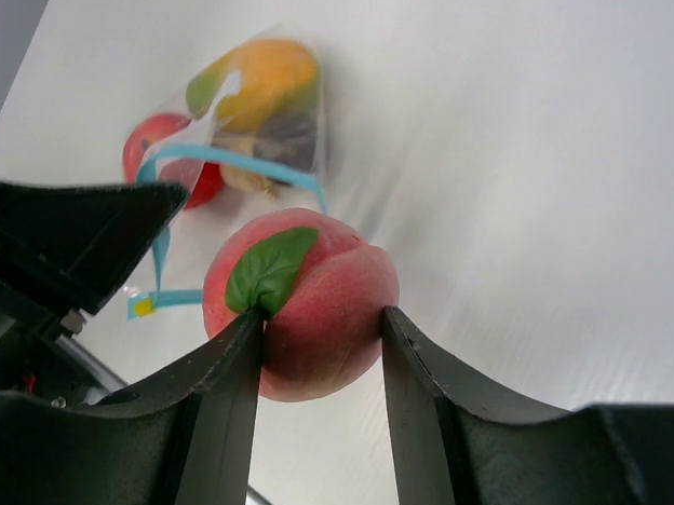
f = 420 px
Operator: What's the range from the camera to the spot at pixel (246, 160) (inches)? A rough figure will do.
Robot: 10 in
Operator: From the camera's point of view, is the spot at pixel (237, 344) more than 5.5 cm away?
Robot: yes
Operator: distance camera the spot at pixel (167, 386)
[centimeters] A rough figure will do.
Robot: 8 cm
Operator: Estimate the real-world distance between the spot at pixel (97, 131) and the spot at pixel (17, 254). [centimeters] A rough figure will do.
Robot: 32 cm
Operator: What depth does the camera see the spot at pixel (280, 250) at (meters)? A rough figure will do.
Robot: 0.13 m
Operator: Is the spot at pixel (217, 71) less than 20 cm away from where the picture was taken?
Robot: no
